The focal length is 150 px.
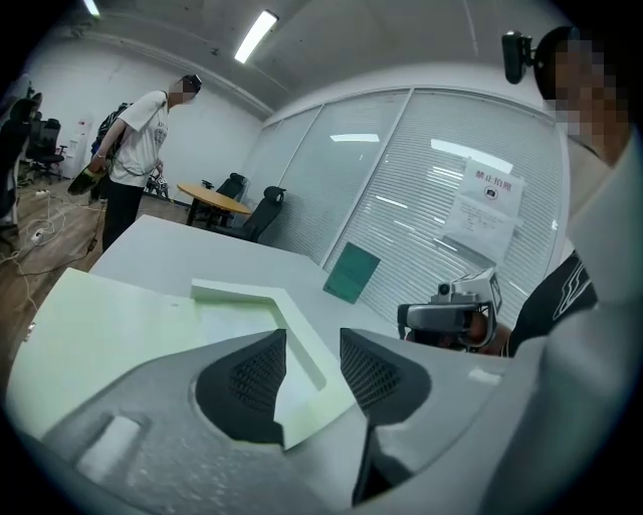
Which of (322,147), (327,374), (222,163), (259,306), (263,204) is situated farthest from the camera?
(222,163)

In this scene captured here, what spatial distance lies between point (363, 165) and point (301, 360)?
1.153m

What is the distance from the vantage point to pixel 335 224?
1049mm

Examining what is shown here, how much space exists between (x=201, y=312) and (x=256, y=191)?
7.399 feet

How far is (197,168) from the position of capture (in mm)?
2546

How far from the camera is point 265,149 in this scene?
2287 mm

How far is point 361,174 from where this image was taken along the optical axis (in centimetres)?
96.6

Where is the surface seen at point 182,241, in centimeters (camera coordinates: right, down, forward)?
(-51.1, -5.1, 45.4)

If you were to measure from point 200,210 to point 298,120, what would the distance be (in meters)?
2.163

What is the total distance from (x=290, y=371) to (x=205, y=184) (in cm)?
399.8

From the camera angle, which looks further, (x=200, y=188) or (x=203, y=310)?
(x=200, y=188)

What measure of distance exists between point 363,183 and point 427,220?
480 millimetres

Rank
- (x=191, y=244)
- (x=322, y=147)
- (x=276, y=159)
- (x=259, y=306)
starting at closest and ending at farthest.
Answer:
(x=259, y=306), (x=191, y=244), (x=322, y=147), (x=276, y=159)

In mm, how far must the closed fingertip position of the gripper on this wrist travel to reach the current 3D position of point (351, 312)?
549

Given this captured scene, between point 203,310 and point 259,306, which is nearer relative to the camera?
point 203,310

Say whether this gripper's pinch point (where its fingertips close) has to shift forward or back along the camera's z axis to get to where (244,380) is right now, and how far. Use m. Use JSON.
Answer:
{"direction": "back", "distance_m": 0.044}

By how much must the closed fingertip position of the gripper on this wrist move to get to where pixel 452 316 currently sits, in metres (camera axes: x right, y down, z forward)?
(0.128, 0.009, 0.009)

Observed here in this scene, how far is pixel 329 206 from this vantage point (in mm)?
1113

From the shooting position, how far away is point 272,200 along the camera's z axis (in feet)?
4.668

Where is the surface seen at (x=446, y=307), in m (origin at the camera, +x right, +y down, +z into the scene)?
(0.129, 0.052, 0.123)

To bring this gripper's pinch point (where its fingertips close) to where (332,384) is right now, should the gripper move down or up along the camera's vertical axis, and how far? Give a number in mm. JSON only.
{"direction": "down", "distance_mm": 154}

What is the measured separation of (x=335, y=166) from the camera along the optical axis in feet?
3.753

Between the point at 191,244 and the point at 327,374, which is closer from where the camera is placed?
the point at 327,374

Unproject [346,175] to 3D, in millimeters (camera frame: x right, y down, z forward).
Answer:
(201, -599, 1051)

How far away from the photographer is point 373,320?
623 mm

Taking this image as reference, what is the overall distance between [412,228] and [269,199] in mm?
1324

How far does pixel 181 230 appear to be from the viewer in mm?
514
